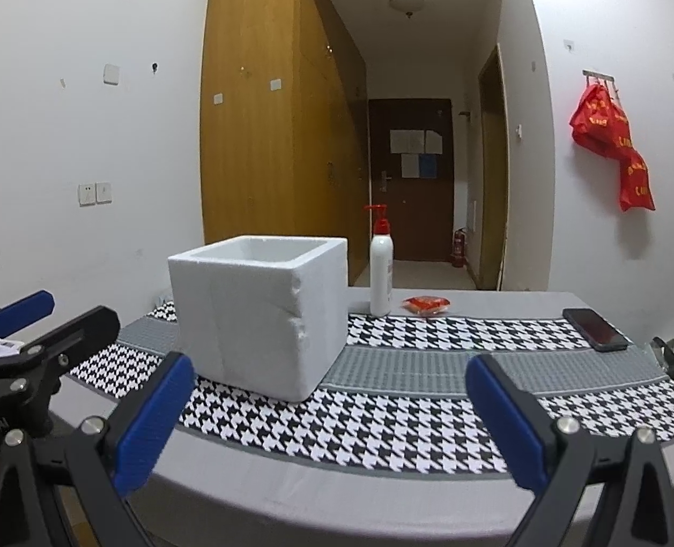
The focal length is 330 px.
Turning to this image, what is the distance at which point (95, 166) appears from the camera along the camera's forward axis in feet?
3.33

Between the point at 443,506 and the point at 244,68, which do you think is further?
the point at 244,68

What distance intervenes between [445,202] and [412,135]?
934 millimetres

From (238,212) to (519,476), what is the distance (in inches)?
71.52

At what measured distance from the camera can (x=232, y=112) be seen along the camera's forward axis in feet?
5.22

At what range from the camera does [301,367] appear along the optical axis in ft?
1.12

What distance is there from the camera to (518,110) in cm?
158.9

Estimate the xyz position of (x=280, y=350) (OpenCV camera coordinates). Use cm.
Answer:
(-6.0, 8.2, 33.8)

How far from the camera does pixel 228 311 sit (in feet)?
1.14

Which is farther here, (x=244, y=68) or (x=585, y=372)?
(x=244, y=68)

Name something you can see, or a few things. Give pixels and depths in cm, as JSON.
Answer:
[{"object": "desk", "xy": [382, 502], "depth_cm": 21.8}]

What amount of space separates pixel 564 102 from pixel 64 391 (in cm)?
188.6

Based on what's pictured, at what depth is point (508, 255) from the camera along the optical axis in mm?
2046

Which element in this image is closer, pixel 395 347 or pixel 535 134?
pixel 395 347

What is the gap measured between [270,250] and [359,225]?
2995mm

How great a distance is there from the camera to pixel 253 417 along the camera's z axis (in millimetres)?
329

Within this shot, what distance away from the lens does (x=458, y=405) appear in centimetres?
33.7

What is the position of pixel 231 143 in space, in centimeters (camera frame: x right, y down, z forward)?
(-57.9, -71.0, 164.2)
